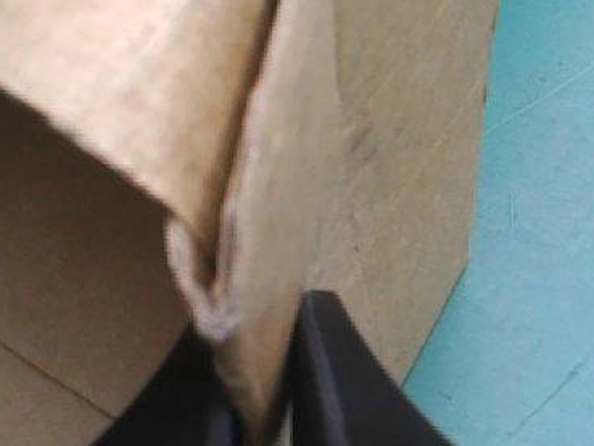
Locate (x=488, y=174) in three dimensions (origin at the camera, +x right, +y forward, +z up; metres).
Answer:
(0.066, 0.279, 0.017)

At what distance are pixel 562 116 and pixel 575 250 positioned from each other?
0.053 m

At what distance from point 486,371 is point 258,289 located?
0.172 metres

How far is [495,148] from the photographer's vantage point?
284 mm

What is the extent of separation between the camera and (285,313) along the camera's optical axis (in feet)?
0.336

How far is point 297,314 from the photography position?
0.109m

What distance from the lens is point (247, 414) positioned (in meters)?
0.097

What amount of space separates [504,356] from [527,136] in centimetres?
8.2

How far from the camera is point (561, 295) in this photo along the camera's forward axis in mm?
256

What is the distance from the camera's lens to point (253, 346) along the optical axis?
0.299 feet

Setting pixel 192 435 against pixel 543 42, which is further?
pixel 543 42

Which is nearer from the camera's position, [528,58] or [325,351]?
[325,351]

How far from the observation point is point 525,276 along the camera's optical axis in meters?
0.260

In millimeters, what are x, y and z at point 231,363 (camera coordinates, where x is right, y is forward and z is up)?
(-7, 88, -15)

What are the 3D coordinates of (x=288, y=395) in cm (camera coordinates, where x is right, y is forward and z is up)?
(-0.1, 10.9, -2.3)

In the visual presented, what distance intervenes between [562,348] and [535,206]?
4.9 centimetres

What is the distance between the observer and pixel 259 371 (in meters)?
0.094

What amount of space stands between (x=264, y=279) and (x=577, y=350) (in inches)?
7.12

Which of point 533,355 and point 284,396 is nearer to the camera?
point 284,396

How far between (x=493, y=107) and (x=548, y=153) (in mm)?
27

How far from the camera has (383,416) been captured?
0.285 ft
